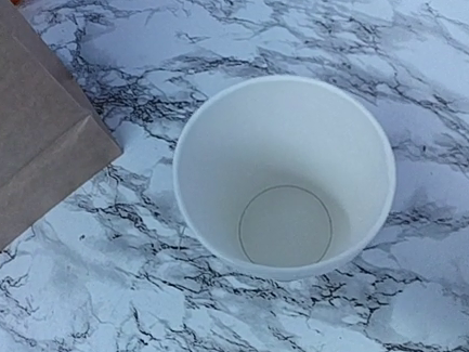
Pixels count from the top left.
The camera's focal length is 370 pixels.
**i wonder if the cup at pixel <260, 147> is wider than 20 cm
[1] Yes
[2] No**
2

